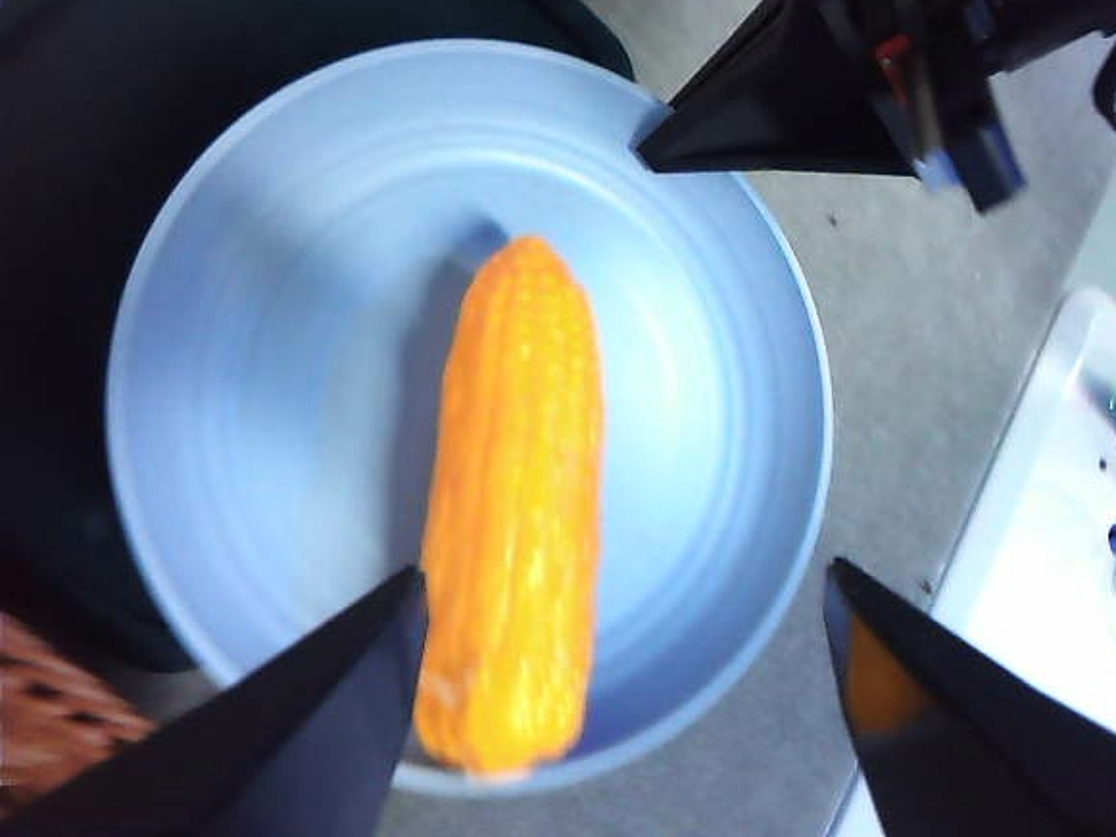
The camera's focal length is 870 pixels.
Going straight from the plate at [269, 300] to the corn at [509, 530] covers 9.8 cm.
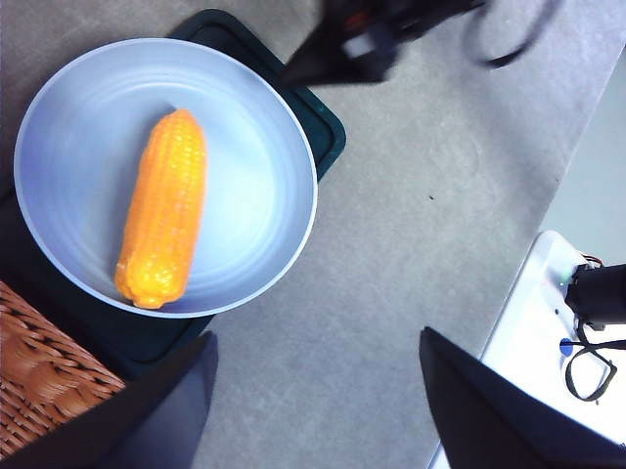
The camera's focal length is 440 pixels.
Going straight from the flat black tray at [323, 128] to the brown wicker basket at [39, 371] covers 28.1 cm.
